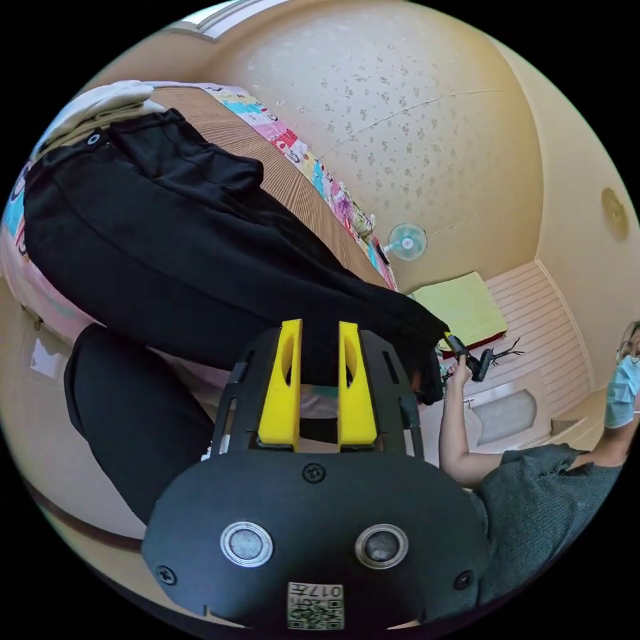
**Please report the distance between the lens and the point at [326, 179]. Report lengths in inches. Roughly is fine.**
45

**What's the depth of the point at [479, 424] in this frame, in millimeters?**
1602

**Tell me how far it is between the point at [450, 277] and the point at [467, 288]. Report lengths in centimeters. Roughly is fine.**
28

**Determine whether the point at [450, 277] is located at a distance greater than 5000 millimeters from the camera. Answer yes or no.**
no

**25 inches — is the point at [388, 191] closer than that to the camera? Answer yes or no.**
no

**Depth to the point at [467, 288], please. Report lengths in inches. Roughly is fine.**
79

